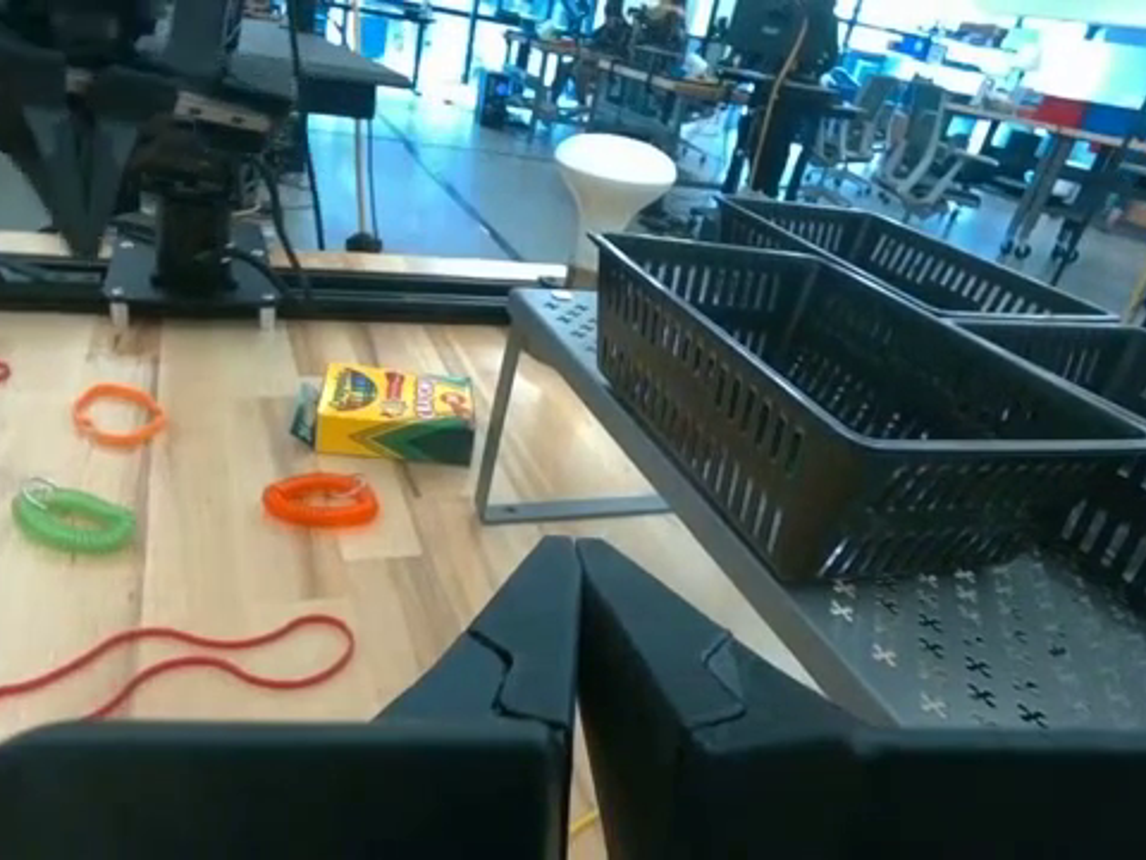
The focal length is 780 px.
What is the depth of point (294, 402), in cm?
52.3
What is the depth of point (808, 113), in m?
3.938
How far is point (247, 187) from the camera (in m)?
0.597
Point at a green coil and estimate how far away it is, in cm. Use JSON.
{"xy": [70, 521], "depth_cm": 38.1}
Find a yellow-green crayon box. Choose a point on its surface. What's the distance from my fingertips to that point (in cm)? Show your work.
Where the fingertips would meet: at (586, 566), depth ≈ 10.9 cm
Yellow-green crayon box: at (399, 416), depth ≈ 47.6 cm
Forward = object depth - fingertip depth = 47.6 - 10.9 = 36.7 cm
Right of the fingertips ≈ -7.9 cm
Down from the fingertips ≈ -2.9 cm
Distance = sqrt(forward^2 + right^2 + down^2) = sqrt(36.7^2 + (-7.9)^2 + (-2.9)^2) = 37.7 cm
